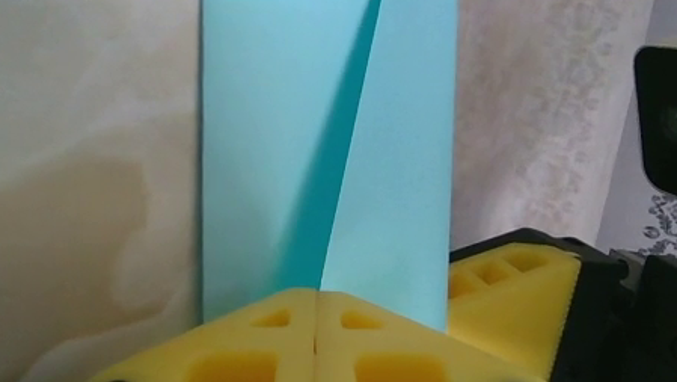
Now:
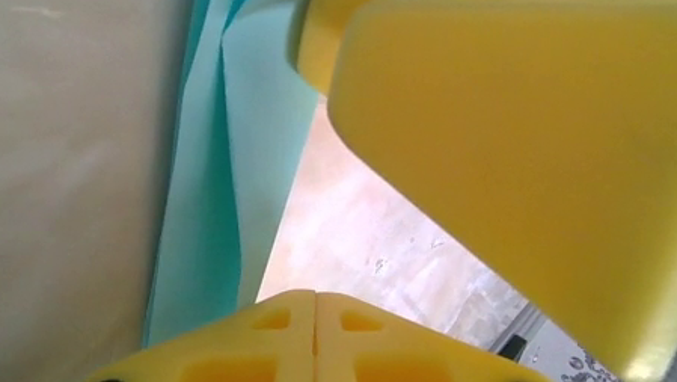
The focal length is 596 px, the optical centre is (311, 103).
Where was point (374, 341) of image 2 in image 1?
on the gripper
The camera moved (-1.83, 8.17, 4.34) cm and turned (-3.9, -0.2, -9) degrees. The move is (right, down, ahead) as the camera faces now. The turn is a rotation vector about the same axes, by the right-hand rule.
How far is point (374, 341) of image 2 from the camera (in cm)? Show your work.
Same point in image 1: it moves with the camera, so can't triangulate
Estimated depth ≈ 7.2 cm
